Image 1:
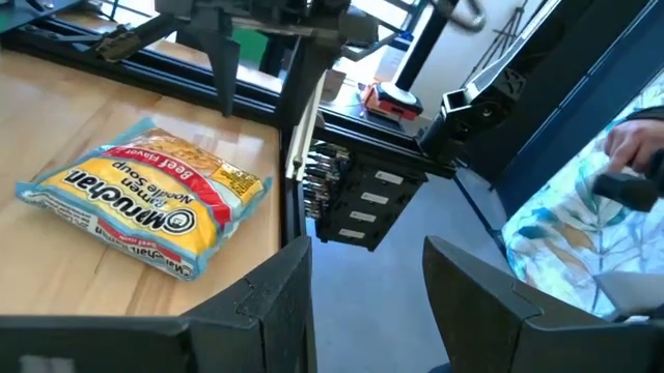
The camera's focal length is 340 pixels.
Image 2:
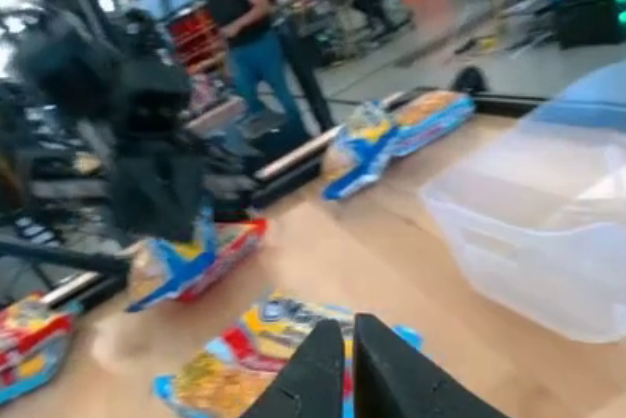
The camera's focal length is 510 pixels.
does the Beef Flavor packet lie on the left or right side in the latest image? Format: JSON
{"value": "left"}

